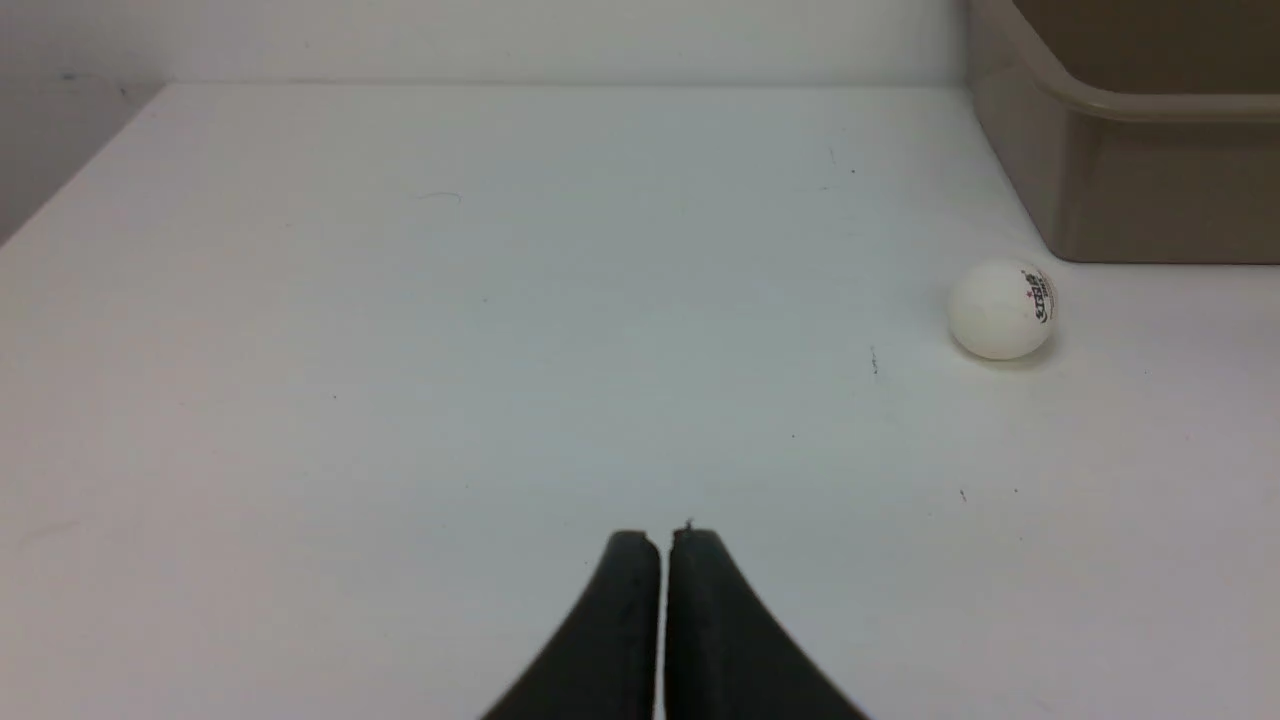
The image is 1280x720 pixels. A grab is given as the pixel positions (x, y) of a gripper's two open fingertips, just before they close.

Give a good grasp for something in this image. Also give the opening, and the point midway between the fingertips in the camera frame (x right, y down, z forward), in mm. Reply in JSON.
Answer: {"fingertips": [[921, 324], [1066, 346]], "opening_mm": 54, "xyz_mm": [138, -14, 357]}

